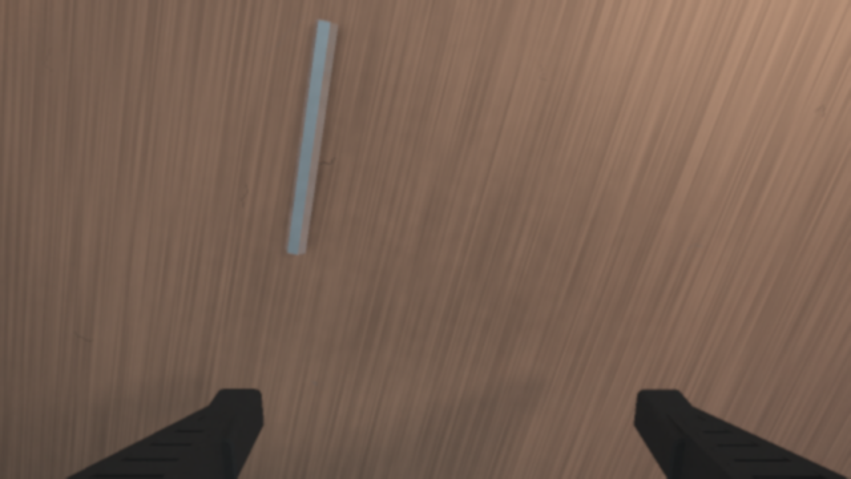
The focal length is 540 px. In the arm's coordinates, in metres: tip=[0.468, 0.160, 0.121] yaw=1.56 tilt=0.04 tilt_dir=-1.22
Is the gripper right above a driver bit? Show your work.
Driver bit: pixel (310, 135)
Spot straight below the gripper: (449, 343)
Error right in the picture ~ -0.034 m
Error up in the picture ~ 0.058 m
Picture right, in the arm's axes = (cos(yaw), sin(yaw)) = (cos(1.56), sin(1.56)) = (0.011, 1.000)
Picture up, in the arm's axes = (-sin(yaw), cos(yaw)) = (-1.000, 0.011)
Move = error right * picture right + error up * picture up = -0.034 * (0.011, 1.000) + 0.058 * (-1.000, 0.011) = (-0.058, -0.033) m
Target = tip + move = (0.468, 0.160) + (-0.058, -0.033) = (0.410, 0.127) m
Distance to move = sqrt((-0.058)**2 + (-0.033)**2) = 0.067 m
Lined up (within 0.02 m)? 0.067 >= 0.02, so no
